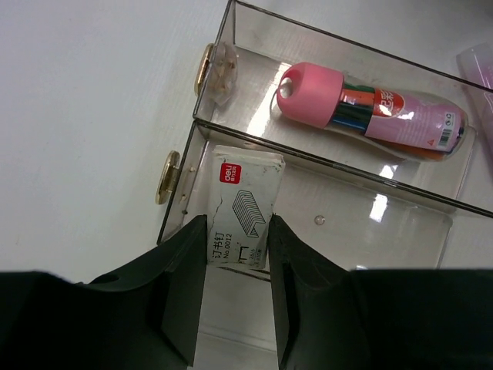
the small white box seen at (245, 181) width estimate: 27 millimetres.
